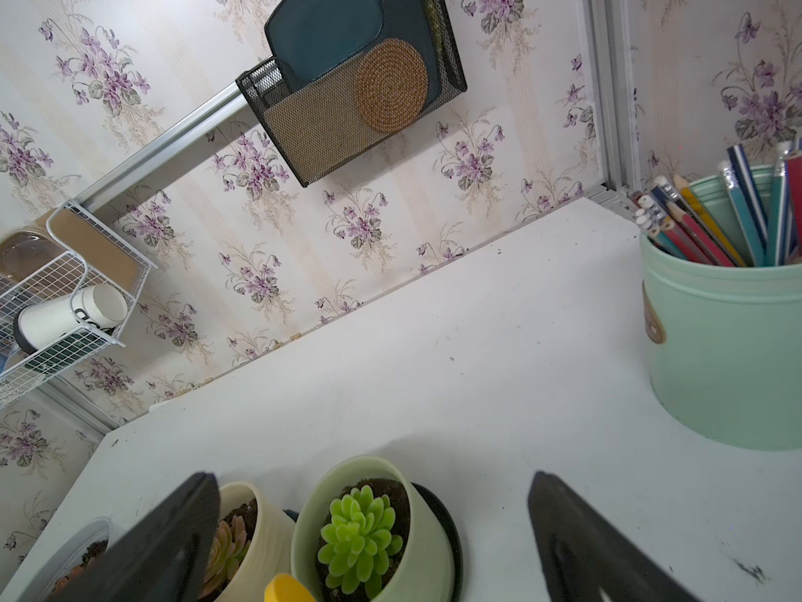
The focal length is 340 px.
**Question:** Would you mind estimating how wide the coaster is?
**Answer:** 9.4 cm

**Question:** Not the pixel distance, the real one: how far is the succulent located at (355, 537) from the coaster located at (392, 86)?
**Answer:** 46.4 cm

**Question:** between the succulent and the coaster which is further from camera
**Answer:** the coaster

